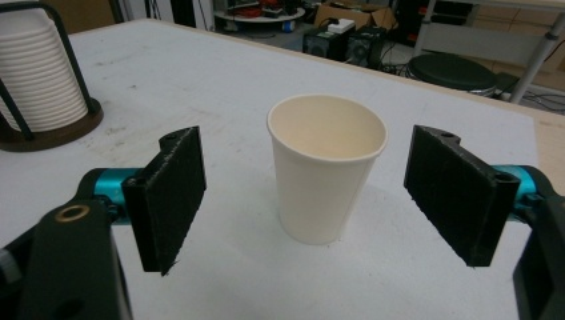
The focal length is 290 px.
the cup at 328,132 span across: 2.3 in.
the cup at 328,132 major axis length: 4.0 in.
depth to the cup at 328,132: 8.2 in.
